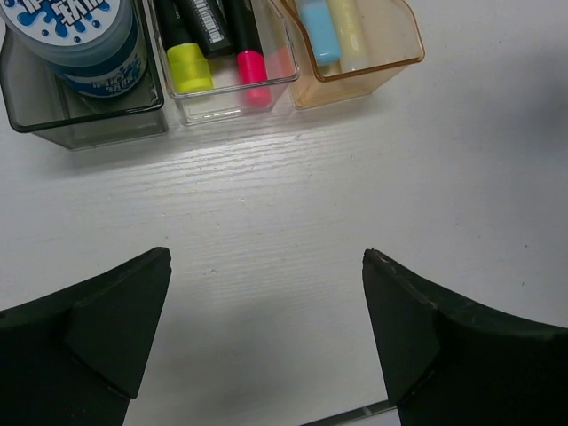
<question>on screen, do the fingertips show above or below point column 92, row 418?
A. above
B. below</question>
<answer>A. above</answer>
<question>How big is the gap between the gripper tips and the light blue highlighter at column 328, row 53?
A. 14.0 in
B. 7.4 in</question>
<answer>B. 7.4 in</answer>
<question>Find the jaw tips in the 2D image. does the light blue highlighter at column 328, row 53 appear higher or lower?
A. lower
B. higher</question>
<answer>B. higher</answer>
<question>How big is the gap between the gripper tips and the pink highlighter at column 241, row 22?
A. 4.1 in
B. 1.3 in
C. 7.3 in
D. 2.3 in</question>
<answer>C. 7.3 in</answer>
